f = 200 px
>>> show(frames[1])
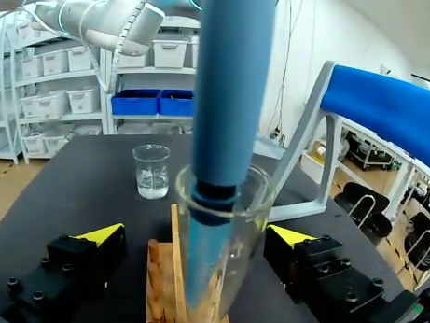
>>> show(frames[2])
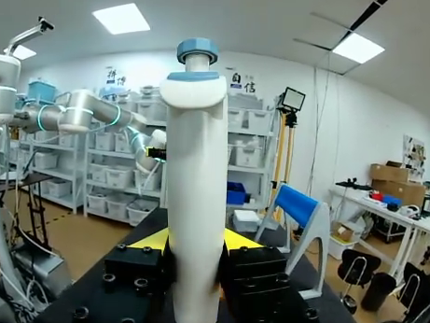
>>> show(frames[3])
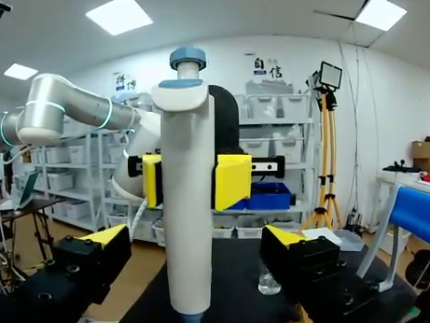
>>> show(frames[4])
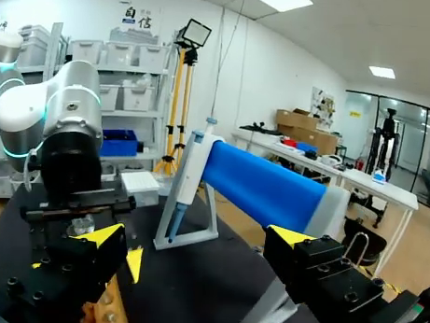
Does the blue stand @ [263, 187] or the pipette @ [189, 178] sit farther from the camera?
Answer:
The pipette.
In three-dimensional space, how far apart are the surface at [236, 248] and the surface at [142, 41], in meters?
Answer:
2.36 m.
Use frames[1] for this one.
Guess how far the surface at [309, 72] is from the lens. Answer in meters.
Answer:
2.31 m.
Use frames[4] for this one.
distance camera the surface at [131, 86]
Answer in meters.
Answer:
1.52 m.
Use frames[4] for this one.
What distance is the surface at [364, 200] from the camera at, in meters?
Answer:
2.28 m.
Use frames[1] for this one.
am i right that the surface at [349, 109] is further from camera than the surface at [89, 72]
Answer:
No.
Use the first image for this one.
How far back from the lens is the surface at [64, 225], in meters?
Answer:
0.24 m.
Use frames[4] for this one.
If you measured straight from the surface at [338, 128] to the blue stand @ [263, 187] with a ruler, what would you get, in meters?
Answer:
5.91 m.
